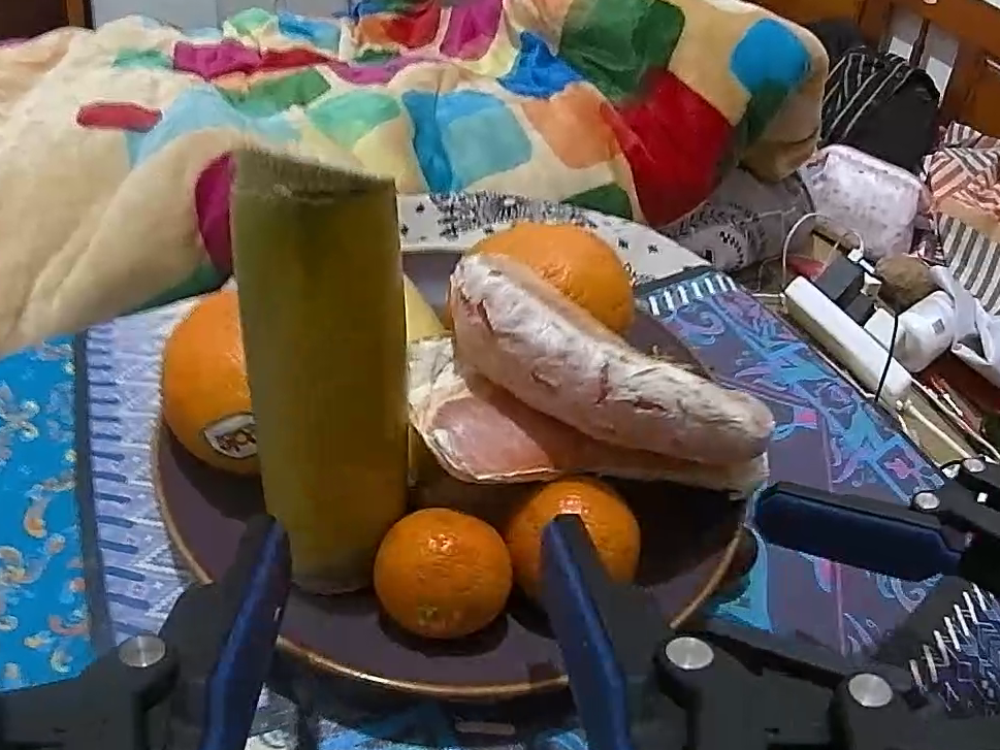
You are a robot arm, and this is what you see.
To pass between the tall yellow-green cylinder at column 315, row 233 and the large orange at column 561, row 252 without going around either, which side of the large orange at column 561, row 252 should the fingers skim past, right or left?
left
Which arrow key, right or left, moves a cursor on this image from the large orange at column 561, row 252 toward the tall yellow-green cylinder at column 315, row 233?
left
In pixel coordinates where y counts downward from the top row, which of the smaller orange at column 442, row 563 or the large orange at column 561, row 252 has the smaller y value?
the large orange
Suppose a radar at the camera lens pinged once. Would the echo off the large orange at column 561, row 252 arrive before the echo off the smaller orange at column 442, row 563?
no
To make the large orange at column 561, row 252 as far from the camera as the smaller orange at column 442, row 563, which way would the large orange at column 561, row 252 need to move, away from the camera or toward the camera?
toward the camera
